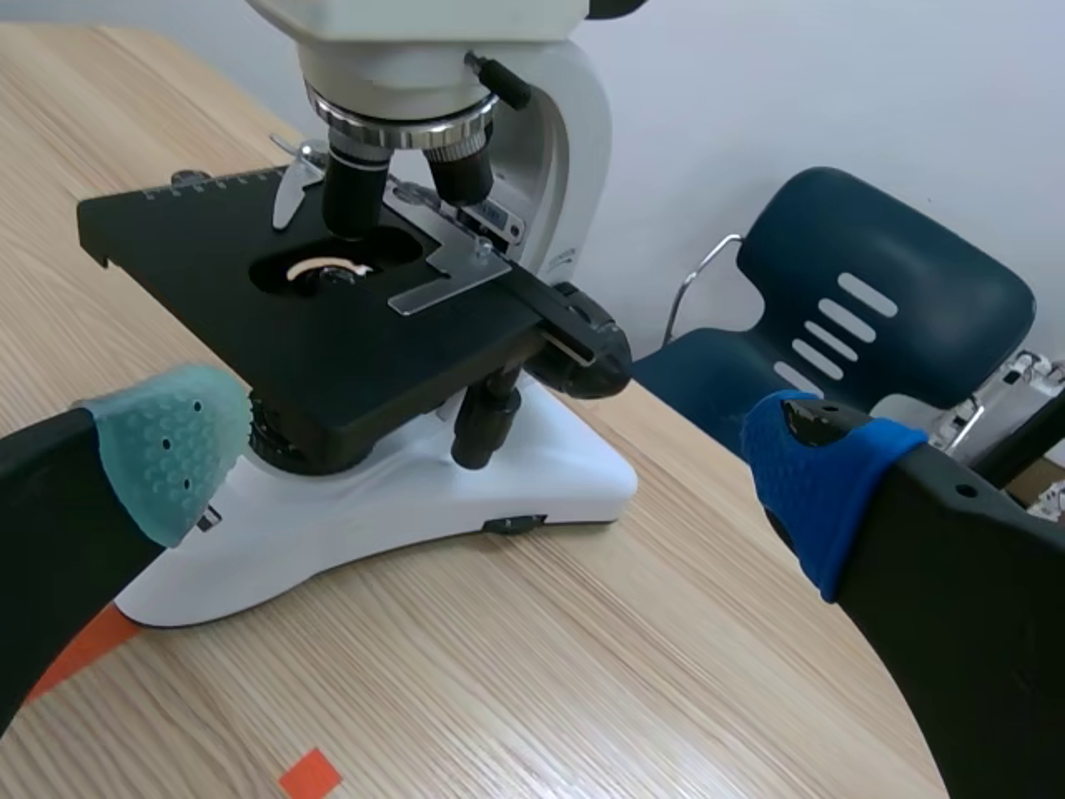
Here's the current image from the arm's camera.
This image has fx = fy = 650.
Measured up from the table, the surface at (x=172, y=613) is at 2.2 centimeters.
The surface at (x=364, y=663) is 0.0 centimeters above the table.
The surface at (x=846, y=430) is 28.0 centimeters above the table.
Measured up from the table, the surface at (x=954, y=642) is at 27.7 centimeters.
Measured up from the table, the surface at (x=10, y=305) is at 0.0 centimeters.
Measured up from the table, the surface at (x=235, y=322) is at 17.8 centimeters.
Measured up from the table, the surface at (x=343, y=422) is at 17.8 centimeters.
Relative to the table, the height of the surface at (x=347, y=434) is 17.6 centimeters.
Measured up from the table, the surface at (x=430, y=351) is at 17.8 centimeters.
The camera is 32.8 centimeters above the table.
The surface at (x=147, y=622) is 1.6 centimeters above the table.
